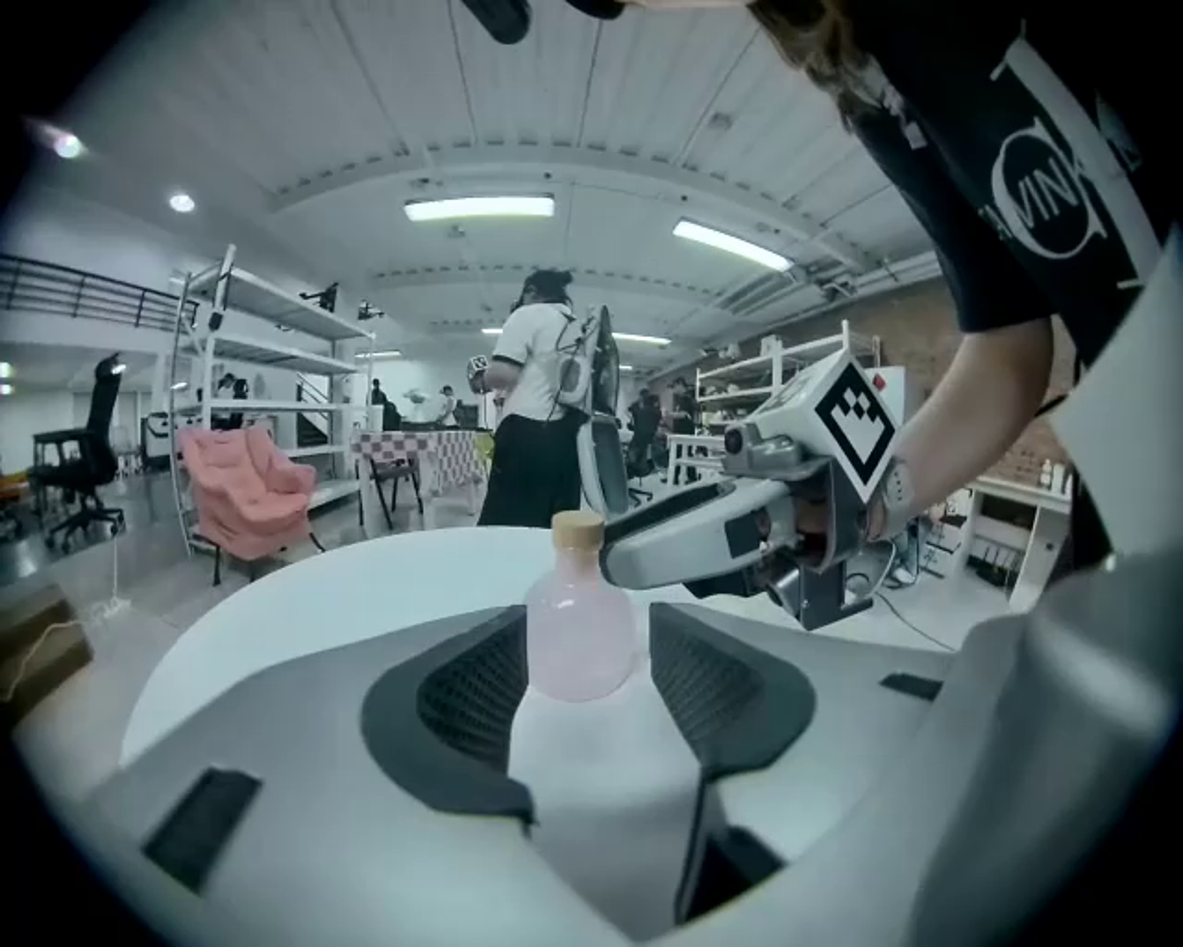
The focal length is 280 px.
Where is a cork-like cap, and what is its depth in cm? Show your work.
Location: (577, 528)
Edge pixels: (553, 530), (603, 530)
Size in the image = 603 - 553 = 50 px
Real size ~ 2.6 cm
Depth = focal length * real size / size in the image = 280 * 2.6 / 50 = 14.6 cm
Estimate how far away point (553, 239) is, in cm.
249.8
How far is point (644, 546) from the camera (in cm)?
13.2
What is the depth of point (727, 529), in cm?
12.7
